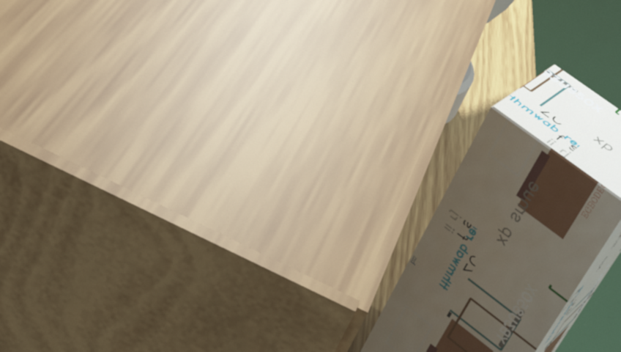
How far off is pixel (505, 218) from whoever took this picture in centimeters?
approximately 64.5 centimeters
State how much farther from the camera pixel (589, 312) is than pixel (503, 239). In centimeters, please.
approximately 144.4 centimeters
How far into the scene is pixel (392, 298), counting from the camera in centimeters?
approximately 70.3 centimeters
From the camera's point of view, is pixel (127, 48) or pixel (485, 335) farther away?
pixel (485, 335)
Estimate the distance between the camera and pixel (485, 280). In centimeters, please.
approximately 66.5 centimeters
